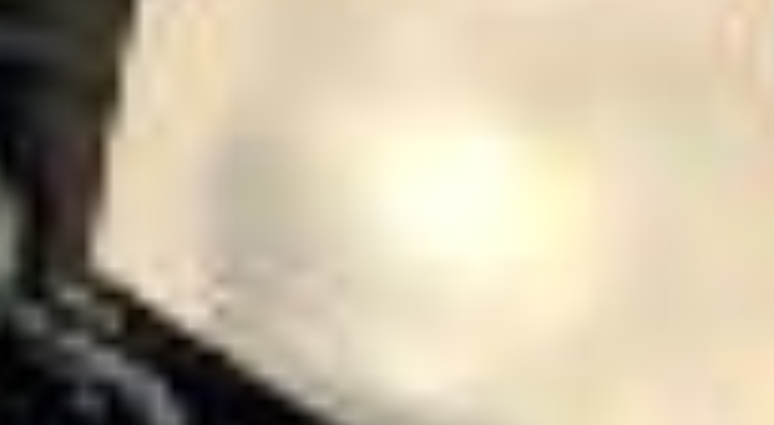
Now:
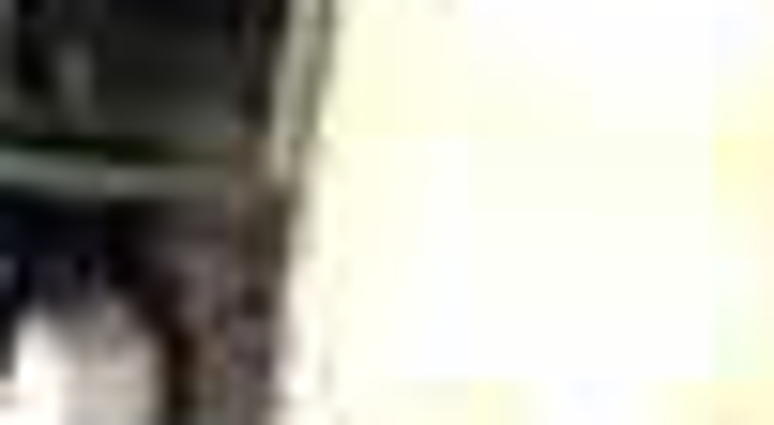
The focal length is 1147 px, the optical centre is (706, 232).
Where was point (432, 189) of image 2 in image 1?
[228, 21]
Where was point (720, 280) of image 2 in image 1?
[425, 87]
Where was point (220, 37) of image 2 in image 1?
out of view
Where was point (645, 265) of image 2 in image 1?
[374, 77]
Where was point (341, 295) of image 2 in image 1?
[155, 110]
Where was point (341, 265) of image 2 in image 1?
[156, 85]
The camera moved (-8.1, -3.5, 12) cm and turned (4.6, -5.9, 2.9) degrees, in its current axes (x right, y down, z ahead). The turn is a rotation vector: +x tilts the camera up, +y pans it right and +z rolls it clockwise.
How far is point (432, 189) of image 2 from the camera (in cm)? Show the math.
Match in image 1: (228, 21)
Lens distortion: too large to triangulate
Depth by eye: about 50.9 cm
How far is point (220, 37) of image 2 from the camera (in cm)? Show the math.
Match in image 1: out of view, so can't triangulate
Depth by eye: about 186.6 cm
